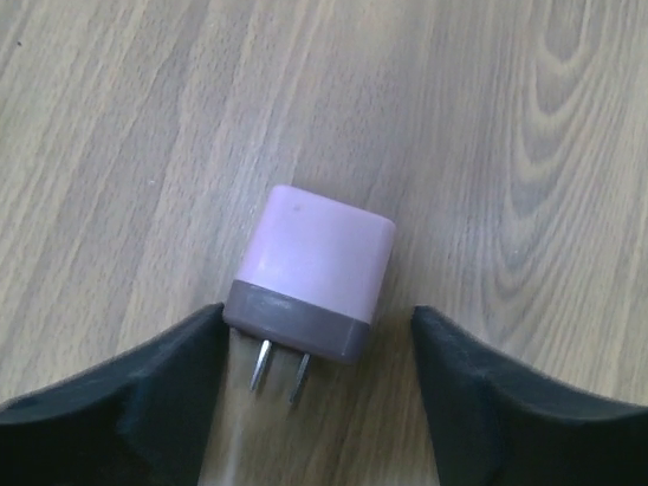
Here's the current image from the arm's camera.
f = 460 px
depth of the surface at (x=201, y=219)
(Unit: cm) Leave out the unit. 16.0
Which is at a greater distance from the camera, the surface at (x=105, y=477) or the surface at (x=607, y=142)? surface at (x=607, y=142)
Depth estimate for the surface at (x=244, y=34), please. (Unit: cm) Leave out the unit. 17.5
